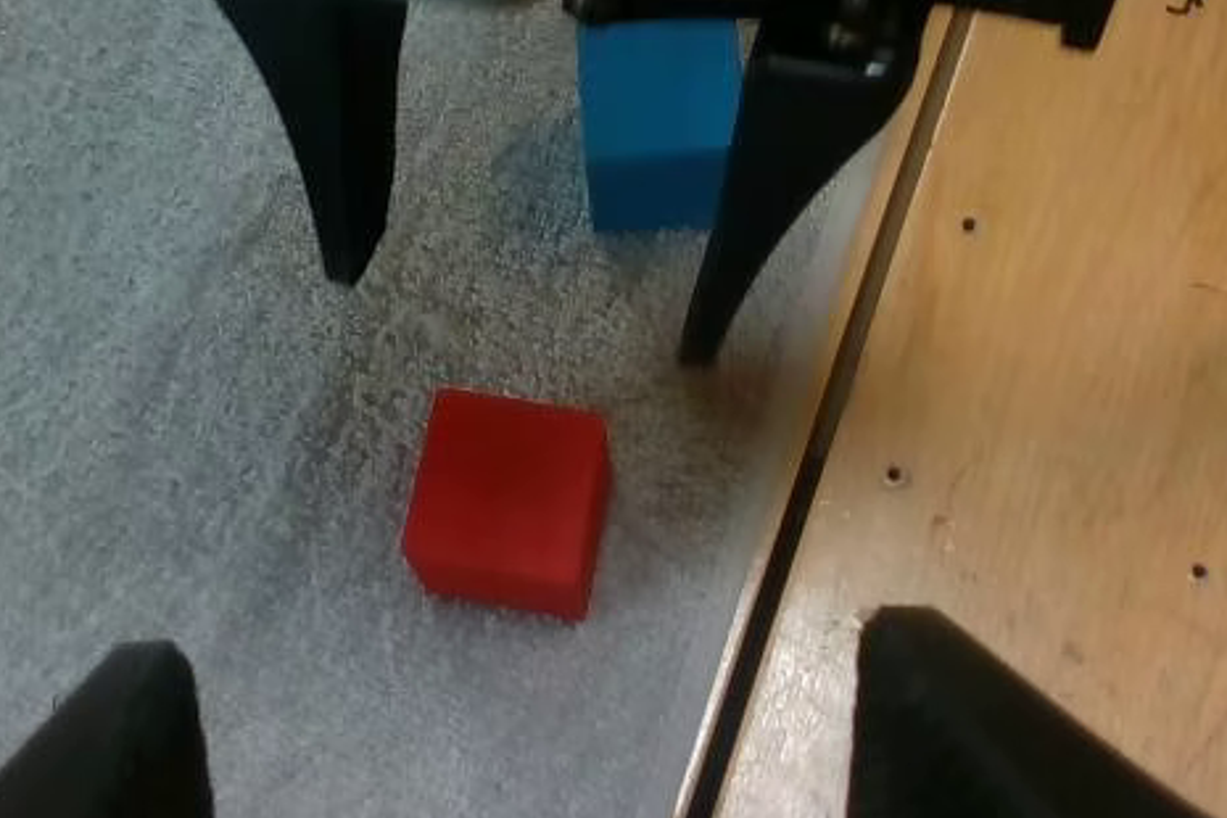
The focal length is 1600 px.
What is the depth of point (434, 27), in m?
0.454
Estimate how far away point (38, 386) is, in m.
0.425
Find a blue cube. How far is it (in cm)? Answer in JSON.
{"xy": [658, 120], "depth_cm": 38.6}
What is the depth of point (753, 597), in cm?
37.7
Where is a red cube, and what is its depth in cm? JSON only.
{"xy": [510, 502], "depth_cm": 35.2}
